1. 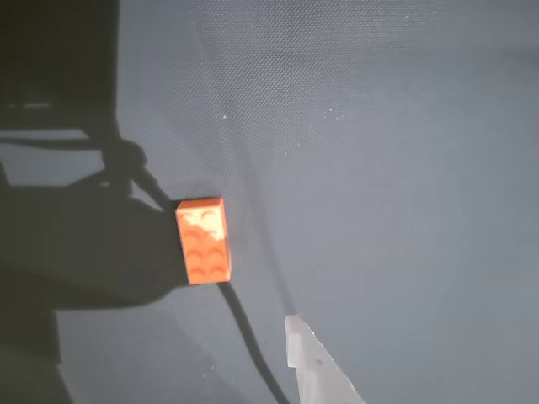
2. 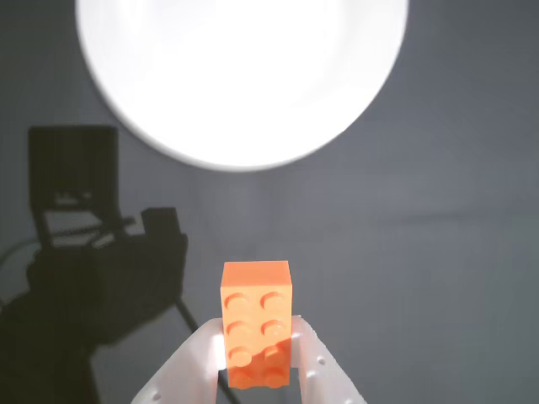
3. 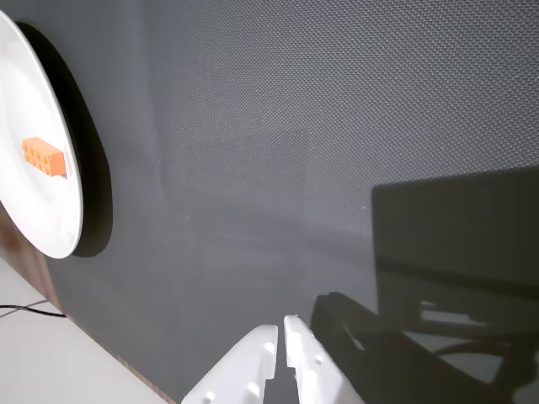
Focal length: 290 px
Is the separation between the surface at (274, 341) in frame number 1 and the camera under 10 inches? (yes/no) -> yes
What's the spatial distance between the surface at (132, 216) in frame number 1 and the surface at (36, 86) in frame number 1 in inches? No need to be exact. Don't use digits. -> two inches
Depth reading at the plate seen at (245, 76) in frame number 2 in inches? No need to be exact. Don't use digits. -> seven inches
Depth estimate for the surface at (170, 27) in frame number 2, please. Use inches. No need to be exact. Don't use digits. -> eight inches
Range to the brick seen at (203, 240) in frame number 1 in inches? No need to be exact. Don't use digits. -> five inches
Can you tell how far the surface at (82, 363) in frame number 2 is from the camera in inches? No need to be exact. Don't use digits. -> eight inches
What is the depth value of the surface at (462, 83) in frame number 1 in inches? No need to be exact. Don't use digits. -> four inches
